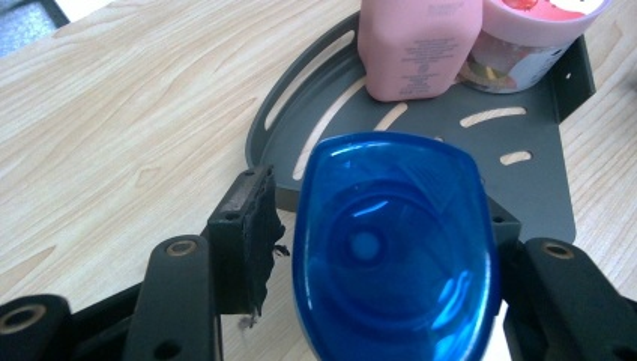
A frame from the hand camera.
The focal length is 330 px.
How much farther from the camera is the surface at (48, 24) than the surface at (495, 80)?
Answer:
89.4cm, approximately.
Based on this photo, what's the distance between the surface at (134, 282) and the surface at (495, 80)?
Answer:
Best guess: 29.5cm.
In this picture, how far from the camera is the surface at (555, 151)?
Answer:
Maybe 24.4cm.
How much distance lies between the surface at (571, 182) and the surface at (48, 24), point to point?
Answer:
I get 155.8cm.
Compared with the surface at (610, 128), is the surface at (134, 282) farther from the camera? Answer yes or no.
Answer:
no
Tell me the distance from the camera to the surface at (571, 182).
Answer:
That's 23.4cm.
i need the depth for the surface at (613, 149)
Answer:
Estimated at 24.5cm.
Give the 3D distance separating the surface at (613, 149) and the surface at (555, 151).
Answer:
It comes to 4.6cm.
